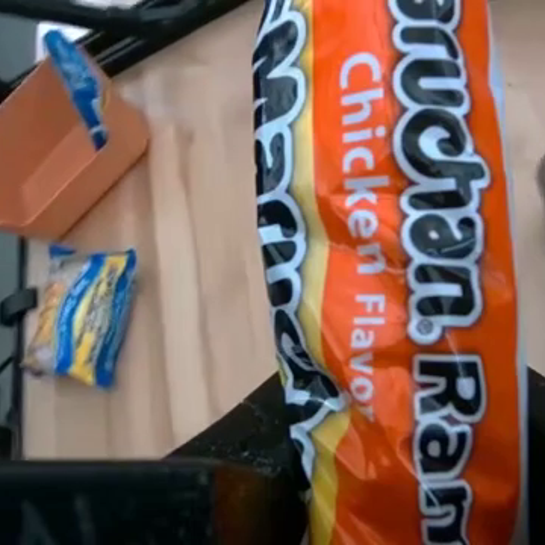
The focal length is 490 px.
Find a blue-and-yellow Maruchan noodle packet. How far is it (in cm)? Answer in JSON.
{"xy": [88, 289], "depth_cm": 47.8}
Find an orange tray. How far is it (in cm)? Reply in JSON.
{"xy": [31, 174], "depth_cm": 59.6}
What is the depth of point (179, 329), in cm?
45.9
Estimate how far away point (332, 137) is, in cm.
6.1
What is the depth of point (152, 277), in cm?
49.1
